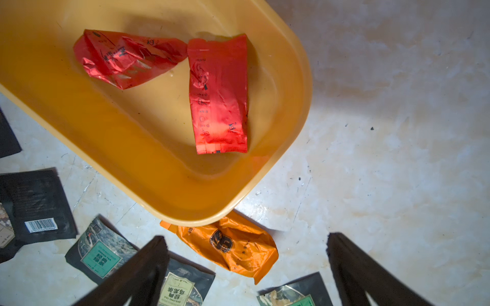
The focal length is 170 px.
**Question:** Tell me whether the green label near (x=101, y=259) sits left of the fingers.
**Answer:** Yes.

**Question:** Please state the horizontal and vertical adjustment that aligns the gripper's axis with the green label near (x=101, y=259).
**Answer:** Left by 19.7 centimeters and down by 13.8 centimeters.

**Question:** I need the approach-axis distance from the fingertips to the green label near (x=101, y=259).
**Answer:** 8.3 centimeters.

